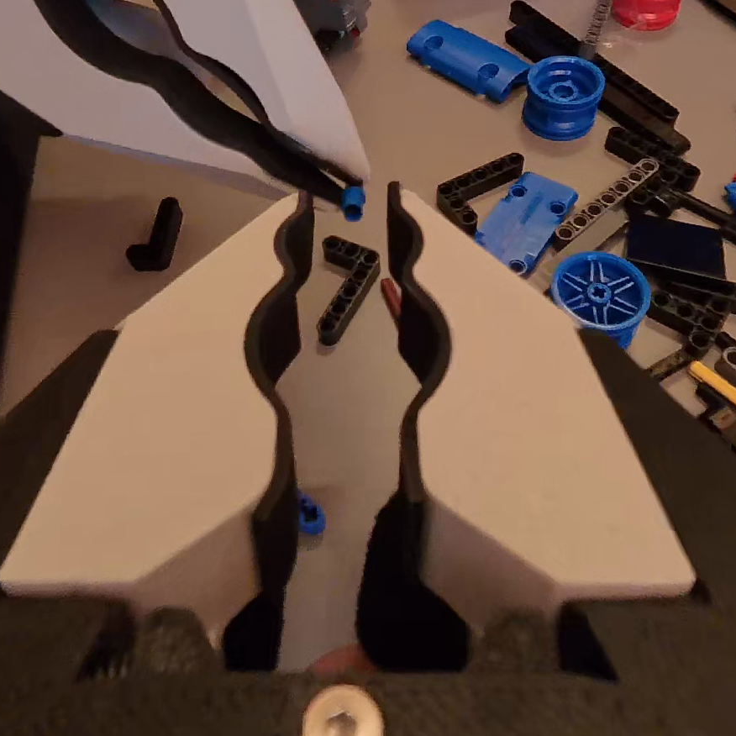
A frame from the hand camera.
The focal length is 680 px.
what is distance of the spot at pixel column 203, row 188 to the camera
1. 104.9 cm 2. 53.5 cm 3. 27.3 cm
3
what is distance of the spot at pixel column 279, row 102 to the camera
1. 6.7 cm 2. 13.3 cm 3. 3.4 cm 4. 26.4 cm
2
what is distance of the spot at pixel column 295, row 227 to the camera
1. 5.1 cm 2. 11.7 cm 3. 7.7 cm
2
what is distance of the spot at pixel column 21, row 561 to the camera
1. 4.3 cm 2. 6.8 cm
2
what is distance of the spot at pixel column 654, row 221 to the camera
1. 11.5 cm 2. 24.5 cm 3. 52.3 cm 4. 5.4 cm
2
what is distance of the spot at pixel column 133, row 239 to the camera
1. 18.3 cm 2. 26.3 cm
2
